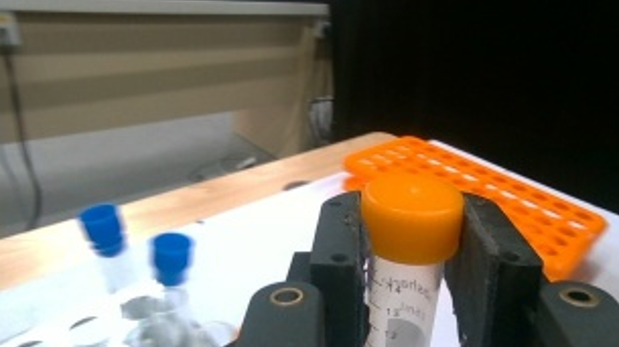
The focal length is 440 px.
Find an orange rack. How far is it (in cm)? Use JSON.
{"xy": [559, 228], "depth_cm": 39.0}
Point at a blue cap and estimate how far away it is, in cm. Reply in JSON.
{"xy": [171, 244], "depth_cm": 18.0}
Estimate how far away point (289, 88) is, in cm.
181.2
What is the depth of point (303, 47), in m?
1.75
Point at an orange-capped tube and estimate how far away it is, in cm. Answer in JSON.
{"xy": [410, 203], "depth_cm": 9.8}
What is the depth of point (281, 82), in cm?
177.3
